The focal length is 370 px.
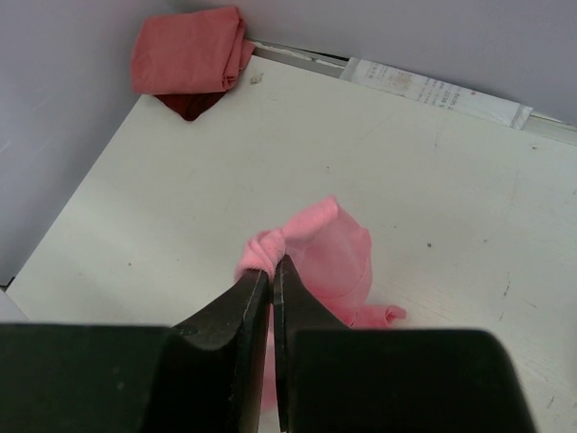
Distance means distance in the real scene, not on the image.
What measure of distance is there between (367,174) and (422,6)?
24.8cm

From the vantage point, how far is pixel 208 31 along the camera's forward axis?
29.51 inches

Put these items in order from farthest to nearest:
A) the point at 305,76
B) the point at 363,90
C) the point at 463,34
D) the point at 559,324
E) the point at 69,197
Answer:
1. the point at 69,197
2. the point at 305,76
3. the point at 363,90
4. the point at 463,34
5. the point at 559,324

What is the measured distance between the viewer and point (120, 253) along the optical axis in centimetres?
72.0

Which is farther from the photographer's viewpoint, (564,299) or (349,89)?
(349,89)

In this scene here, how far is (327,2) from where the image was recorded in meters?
0.61

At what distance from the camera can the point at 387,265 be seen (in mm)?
543

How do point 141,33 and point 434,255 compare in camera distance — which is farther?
point 141,33

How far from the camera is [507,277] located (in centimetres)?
48.6

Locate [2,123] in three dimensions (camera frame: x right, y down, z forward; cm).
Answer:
(-54.0, -17.5, 70.1)

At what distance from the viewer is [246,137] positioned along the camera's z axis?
71.2 centimetres

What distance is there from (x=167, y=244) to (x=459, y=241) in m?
0.49

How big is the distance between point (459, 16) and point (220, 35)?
0.45m

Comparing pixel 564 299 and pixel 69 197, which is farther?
pixel 69 197

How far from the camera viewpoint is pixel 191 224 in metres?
0.69

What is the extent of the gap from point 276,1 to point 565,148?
528 mm

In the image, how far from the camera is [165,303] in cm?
64.8

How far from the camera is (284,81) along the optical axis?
731 mm

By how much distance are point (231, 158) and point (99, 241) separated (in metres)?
0.32

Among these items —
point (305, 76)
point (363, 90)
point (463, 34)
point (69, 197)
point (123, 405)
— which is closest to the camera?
point (123, 405)

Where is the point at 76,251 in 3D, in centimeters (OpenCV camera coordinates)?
(-43.4, 7.1, 76.1)

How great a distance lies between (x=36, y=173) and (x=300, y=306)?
886 millimetres

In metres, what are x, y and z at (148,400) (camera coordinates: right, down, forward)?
(-0.012, 0.015, 0.030)
